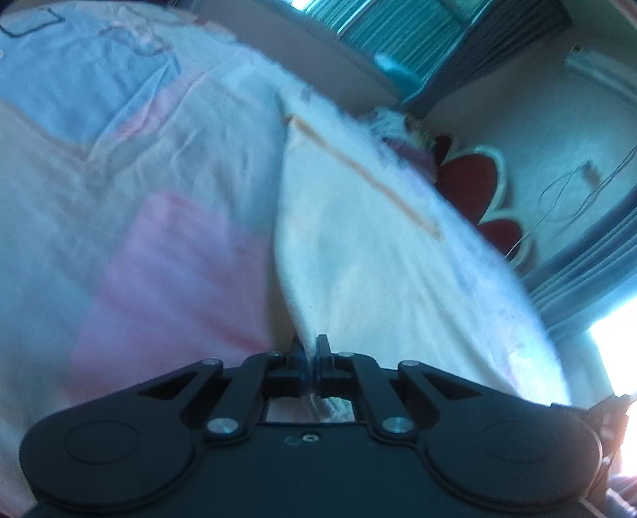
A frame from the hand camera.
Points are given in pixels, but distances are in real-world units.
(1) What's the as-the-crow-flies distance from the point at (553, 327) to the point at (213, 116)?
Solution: 1.457 metres
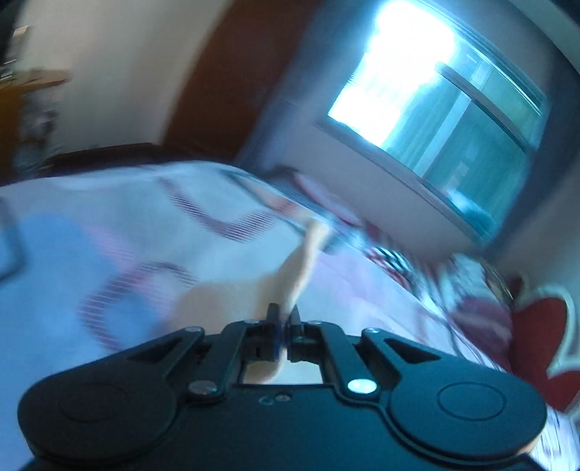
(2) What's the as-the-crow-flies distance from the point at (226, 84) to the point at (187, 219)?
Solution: 2.047 metres
